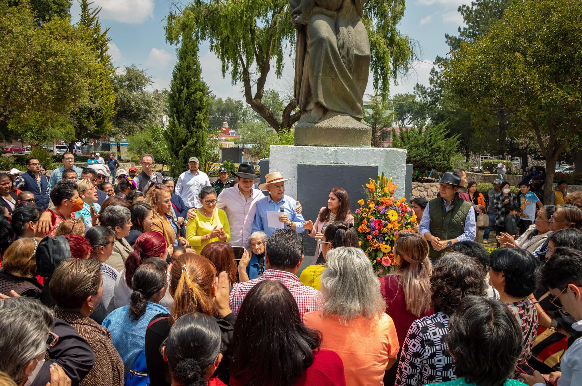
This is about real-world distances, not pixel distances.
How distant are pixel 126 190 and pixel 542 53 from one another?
12.5 metres

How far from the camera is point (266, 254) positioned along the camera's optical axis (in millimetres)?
2598

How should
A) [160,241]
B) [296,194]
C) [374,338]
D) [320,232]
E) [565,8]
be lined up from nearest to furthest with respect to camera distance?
1. [374,338]
2. [160,241]
3. [320,232]
4. [296,194]
5. [565,8]

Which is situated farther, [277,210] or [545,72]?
[545,72]

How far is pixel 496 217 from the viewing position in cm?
881

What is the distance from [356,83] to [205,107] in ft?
38.1

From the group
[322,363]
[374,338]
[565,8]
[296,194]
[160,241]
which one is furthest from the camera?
[565,8]

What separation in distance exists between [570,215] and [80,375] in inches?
163

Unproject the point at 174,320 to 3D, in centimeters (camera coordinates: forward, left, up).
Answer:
(201, 58, -64)

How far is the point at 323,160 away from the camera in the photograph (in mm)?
5516

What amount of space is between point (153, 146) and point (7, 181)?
1539cm

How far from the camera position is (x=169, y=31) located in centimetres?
1830

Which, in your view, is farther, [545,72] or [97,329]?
[545,72]

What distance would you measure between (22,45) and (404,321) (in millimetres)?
18166

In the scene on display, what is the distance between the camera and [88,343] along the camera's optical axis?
1.97 meters

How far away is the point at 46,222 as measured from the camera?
3.65 meters

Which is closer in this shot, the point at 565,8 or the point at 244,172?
the point at 244,172

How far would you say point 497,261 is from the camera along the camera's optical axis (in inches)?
95.0

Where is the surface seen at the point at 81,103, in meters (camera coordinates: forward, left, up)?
(23.59, 12.29, 5.27)

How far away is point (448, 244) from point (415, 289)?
2.10 m

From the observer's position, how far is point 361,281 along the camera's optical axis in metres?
2.09

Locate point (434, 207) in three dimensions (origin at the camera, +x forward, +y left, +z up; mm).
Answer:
(4547, -1630, -166)

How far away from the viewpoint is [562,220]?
150 inches
